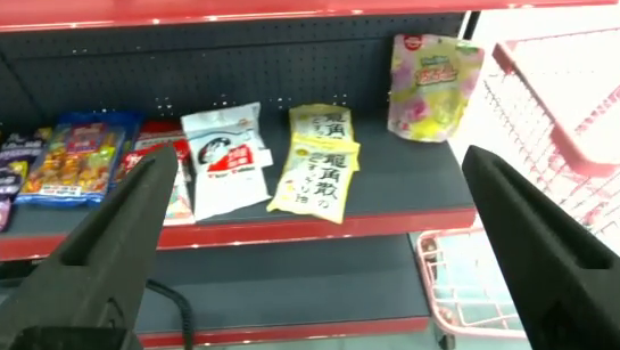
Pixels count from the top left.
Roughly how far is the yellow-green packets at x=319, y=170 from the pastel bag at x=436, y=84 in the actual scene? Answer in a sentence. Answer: The estimated distance from the pastel bag at x=436, y=84 to the yellow-green packets at x=319, y=170 is 28.2 cm.
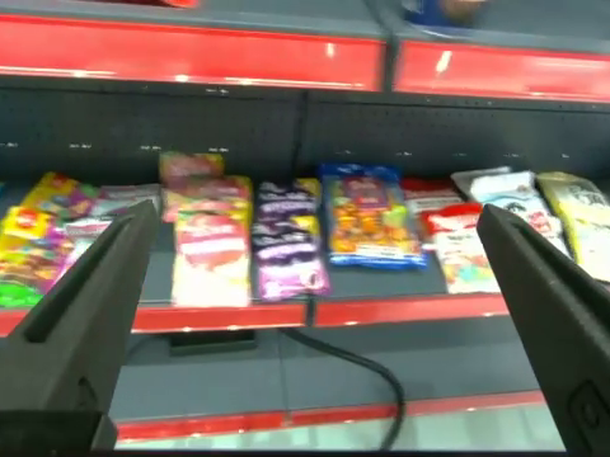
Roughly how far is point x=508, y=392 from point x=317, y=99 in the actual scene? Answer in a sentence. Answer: The estimated distance from point x=317, y=99 to point x=508, y=392 is 84.9 cm.
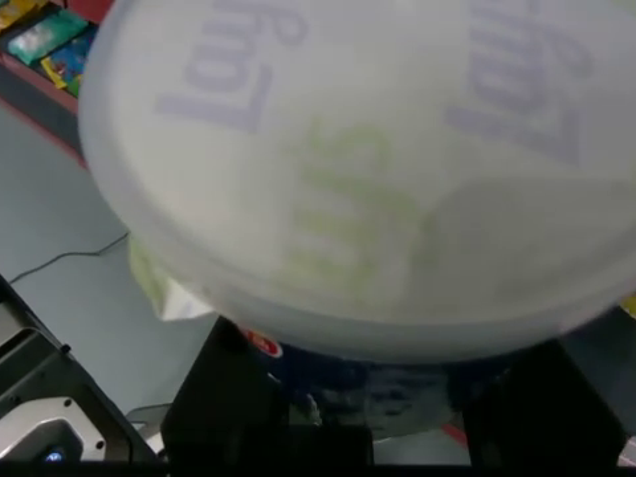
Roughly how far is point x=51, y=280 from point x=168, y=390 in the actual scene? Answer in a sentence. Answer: The estimated distance from point x=168, y=390 to point x=51, y=280 is 60.4 cm.
